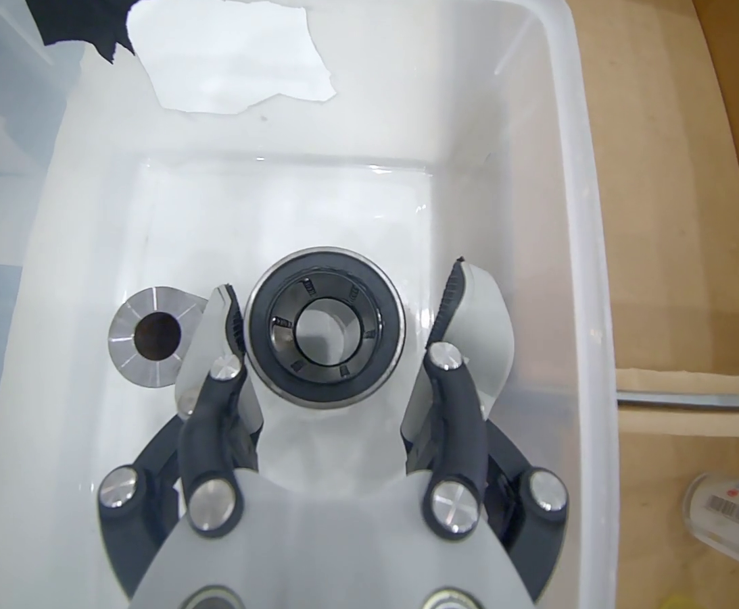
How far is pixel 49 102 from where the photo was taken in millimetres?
113

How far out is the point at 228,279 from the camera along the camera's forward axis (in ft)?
0.561

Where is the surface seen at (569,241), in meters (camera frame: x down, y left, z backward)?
(-0.016, -0.052, -0.085)

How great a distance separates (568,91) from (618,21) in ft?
0.726

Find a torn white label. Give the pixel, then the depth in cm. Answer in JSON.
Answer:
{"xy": [229, 55], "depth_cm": 11.2}

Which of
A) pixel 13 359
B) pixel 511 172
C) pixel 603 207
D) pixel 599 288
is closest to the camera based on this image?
pixel 599 288

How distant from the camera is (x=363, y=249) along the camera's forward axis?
0.587ft

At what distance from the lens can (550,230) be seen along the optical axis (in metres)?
0.093

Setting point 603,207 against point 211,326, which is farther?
point 603,207

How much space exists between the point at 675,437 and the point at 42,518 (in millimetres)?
331

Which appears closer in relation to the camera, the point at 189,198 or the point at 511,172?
the point at 511,172

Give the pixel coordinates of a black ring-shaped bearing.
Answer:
(324,325)

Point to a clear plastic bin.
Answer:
(574, 144)

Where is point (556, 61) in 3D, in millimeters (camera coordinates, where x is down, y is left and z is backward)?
(-72, -56, -91)

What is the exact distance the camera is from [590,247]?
0.275 feet

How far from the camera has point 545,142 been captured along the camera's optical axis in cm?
9.5

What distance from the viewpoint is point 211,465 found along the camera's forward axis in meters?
0.065

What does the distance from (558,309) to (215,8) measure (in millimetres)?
142

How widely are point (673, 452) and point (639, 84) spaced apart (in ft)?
0.760

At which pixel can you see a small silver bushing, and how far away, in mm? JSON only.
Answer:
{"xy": [152, 337], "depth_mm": 119}

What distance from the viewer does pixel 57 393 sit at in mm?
148
